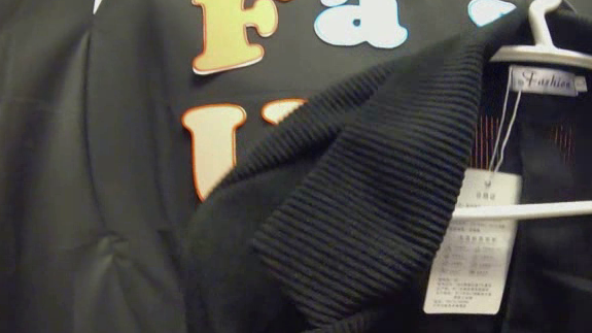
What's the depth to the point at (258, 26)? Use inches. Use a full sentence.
From where the picture was taken, the point at (258, 26) is about 29.3 in away.

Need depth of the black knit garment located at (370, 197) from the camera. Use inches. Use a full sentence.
In camera coordinates, the black knit garment located at (370, 197) has a depth of 4.5 in.

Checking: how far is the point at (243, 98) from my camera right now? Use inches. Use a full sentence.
In camera coordinates, the point at (243, 98) has a depth of 29.0 in.

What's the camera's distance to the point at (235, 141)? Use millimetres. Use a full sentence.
Along the camera's viewing axis, the point at (235, 141) is 734 mm out.

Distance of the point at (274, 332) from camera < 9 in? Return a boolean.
True

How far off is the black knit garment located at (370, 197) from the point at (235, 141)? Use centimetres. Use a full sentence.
The vector from the point at (235, 141) to the black knit garment located at (370, 197) has a length of 64.5 cm.

